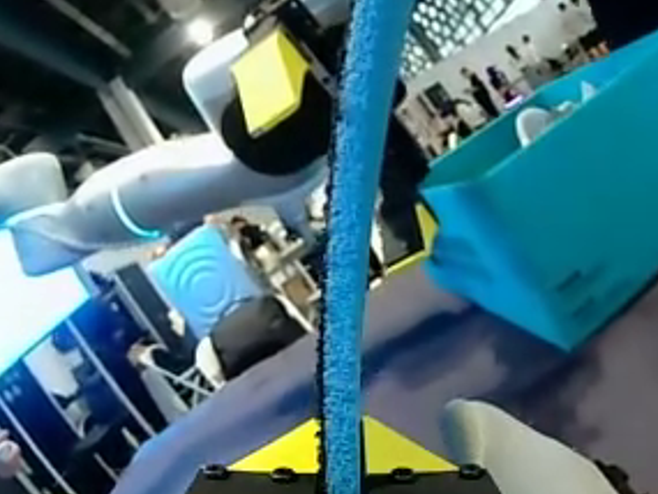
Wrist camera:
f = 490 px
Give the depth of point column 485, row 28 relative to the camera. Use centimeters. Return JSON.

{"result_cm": 687}

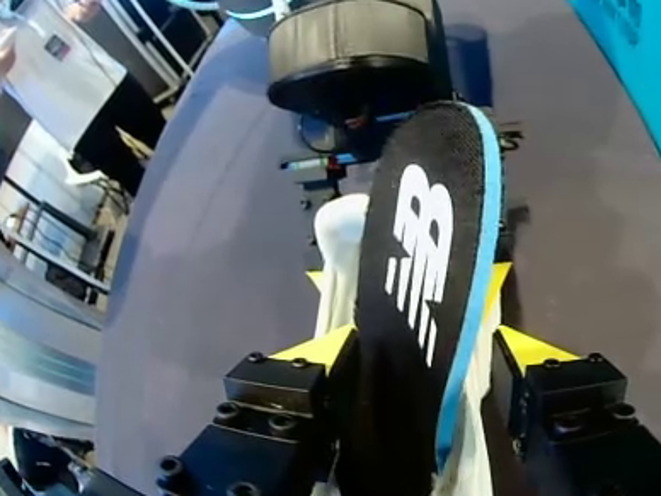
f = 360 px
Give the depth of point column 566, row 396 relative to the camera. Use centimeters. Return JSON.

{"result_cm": 7}

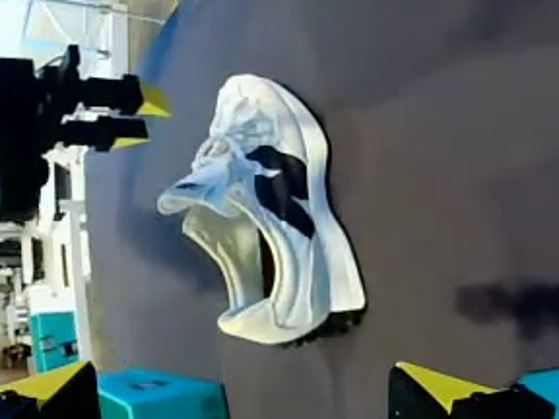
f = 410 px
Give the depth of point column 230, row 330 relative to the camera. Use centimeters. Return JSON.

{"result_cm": 32}

